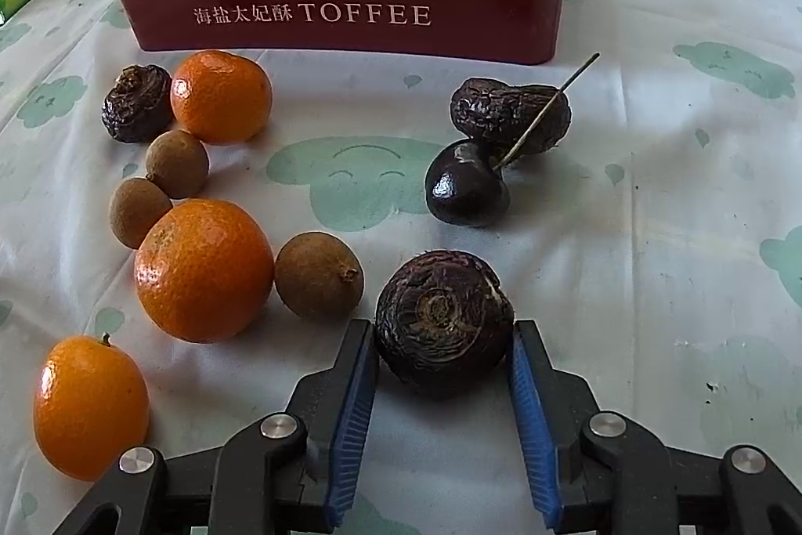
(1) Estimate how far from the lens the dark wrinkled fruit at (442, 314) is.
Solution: 11.2 centimetres
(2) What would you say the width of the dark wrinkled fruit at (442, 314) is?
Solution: 3.5 centimetres
